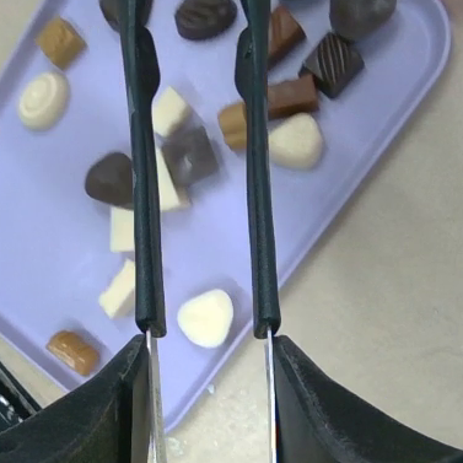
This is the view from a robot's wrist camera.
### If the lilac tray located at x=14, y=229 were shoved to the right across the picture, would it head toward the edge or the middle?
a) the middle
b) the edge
a

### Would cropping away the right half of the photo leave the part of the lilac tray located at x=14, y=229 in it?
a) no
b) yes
b

